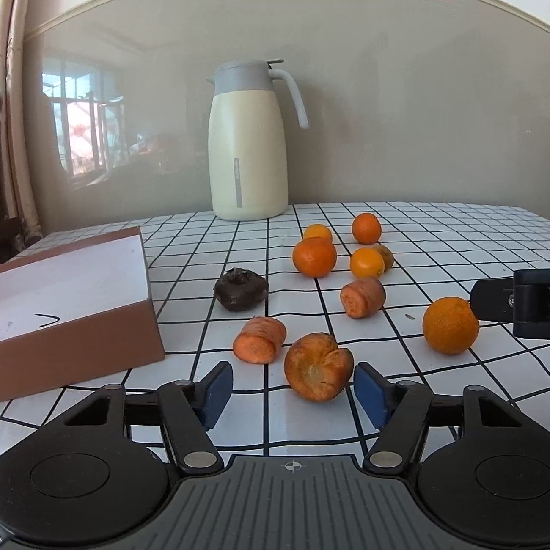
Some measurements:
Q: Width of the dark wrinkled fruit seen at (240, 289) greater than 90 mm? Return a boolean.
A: false
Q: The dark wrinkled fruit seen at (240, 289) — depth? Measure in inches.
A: about 9.6 in
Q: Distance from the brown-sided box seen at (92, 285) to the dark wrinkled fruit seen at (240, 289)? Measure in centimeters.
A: about 19.0 cm
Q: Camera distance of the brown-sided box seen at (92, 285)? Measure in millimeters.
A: about 300 mm
